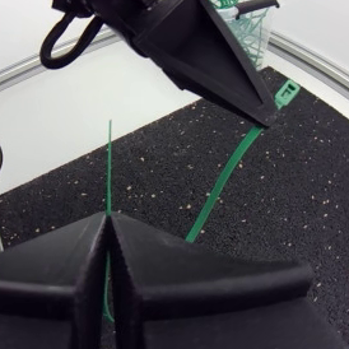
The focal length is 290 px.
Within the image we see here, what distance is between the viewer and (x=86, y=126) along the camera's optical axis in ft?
1.60

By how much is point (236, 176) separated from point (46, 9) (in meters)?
0.57

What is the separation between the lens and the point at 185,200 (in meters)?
0.38

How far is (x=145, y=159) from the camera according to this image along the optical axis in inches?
16.66

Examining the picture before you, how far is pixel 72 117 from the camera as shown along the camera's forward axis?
1.660ft

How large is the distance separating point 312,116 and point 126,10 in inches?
17.10

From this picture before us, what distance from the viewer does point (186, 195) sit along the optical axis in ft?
1.26

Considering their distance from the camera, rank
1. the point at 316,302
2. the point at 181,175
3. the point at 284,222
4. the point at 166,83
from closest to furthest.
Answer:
the point at 316,302 → the point at 284,222 → the point at 181,175 → the point at 166,83

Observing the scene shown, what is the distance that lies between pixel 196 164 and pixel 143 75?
10.87 inches

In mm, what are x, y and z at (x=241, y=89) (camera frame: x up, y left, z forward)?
(43, -36, 145)

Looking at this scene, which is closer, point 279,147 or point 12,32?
point 279,147

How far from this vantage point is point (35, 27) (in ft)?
1.89

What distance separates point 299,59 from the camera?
59.2 cm

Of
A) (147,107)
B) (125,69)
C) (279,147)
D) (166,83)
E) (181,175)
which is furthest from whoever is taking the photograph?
(125,69)

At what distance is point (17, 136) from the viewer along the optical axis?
0.48 m

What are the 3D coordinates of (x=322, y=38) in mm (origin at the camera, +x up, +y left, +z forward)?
(285, -353, 544)

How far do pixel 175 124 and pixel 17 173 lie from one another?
27.3 centimetres

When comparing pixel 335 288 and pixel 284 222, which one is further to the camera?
pixel 284 222

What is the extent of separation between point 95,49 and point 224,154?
0.47 meters

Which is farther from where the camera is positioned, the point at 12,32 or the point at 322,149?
the point at 12,32

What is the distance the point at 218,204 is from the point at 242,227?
0.148 ft

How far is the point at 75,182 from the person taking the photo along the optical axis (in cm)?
39.8

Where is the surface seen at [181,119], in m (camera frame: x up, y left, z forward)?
(0.091, -0.013, 0.477)
